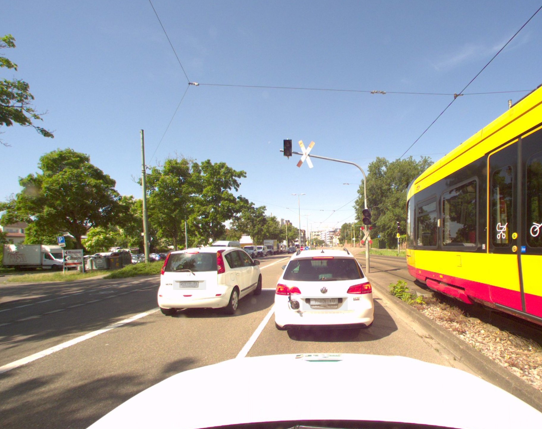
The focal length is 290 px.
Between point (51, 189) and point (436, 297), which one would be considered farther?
point (51, 189)

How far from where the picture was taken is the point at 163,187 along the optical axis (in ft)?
82.3

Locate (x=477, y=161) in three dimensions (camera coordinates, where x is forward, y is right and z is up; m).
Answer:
(4.61, 3.58, 0.92)

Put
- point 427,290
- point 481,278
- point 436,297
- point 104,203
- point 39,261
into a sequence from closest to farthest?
point 481,278
point 436,297
point 427,290
point 104,203
point 39,261

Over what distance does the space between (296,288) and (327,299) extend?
53 centimetres

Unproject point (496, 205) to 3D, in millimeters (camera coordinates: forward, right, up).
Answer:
(3988, 3470, 151)

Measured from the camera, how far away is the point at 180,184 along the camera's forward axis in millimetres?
28394

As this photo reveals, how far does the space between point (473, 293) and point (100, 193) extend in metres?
26.0

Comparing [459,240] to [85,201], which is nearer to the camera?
[459,240]

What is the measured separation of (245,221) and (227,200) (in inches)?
464

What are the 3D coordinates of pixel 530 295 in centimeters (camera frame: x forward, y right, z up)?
(318, 335, -101)

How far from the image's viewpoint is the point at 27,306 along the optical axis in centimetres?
1047

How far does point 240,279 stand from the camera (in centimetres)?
720

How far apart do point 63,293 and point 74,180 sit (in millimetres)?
13076

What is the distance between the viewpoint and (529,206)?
3708 millimetres

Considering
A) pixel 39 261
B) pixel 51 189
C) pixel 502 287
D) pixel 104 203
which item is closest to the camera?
pixel 502 287

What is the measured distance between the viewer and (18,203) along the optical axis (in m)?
23.3

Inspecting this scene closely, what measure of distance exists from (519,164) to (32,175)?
93.2ft

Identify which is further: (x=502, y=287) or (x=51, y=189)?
(x=51, y=189)

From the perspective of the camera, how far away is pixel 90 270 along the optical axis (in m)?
26.8

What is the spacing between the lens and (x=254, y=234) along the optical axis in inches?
2239

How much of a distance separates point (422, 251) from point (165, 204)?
21.6m

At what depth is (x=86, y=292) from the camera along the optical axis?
1332 centimetres
